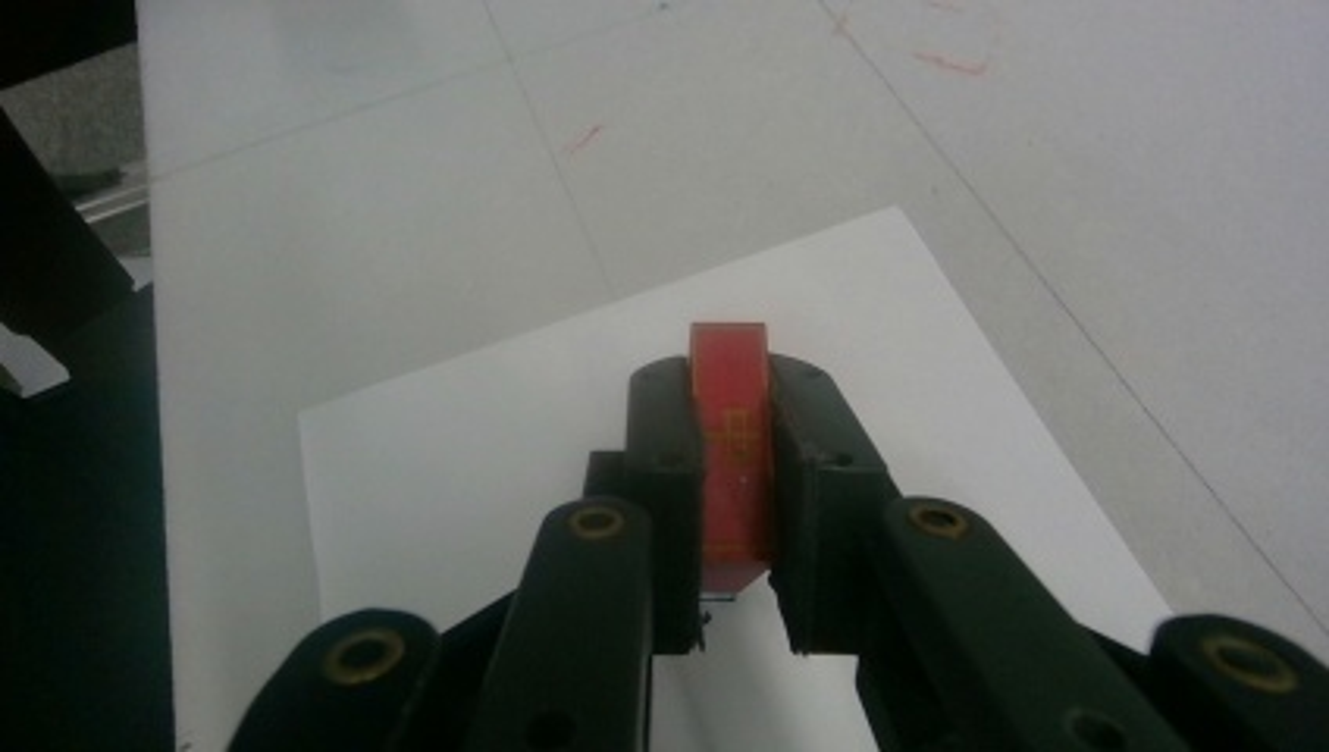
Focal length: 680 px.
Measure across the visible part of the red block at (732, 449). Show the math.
Real size ~ 4.0 cm
Edges: (728, 323), (738, 589)
Apparent size = sqrt((738 - 728)**2 + (589 - 323)**2) = 266 px
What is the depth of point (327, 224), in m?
0.177
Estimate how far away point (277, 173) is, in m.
0.185
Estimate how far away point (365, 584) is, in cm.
13.5
